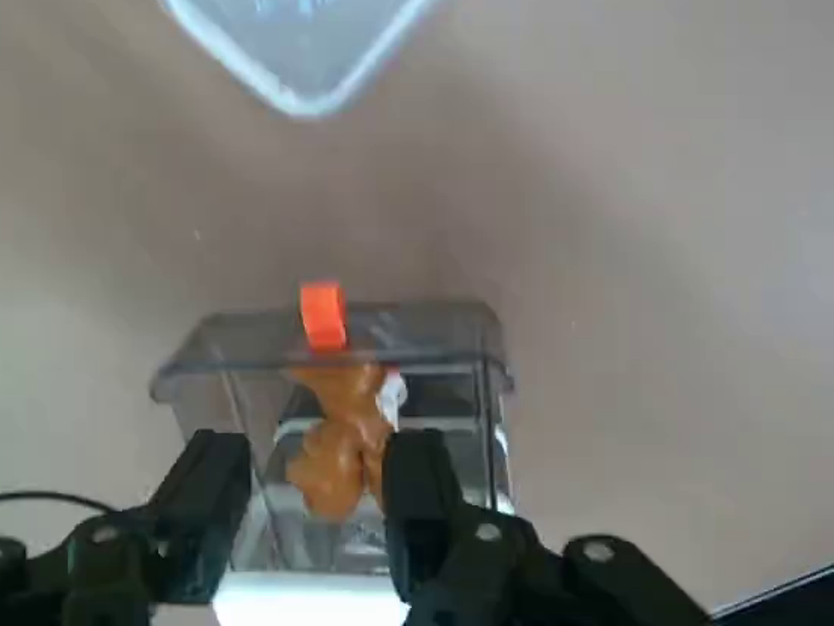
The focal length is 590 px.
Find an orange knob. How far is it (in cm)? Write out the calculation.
Position in the image: (321, 317)
Edge pixels: (320, 281), (324, 351)
Size in the image = sqrt((324 - 320)^2 + (351 - 281)^2) = 70 px
Real size ≈ 2.7 cm
Distance from the camera = focal length * real size / size in the image = 590 * 2.7 / 70 = 22.8 cm
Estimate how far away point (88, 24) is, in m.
0.301
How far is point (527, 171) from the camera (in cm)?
30.2
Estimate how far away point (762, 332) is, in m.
0.322
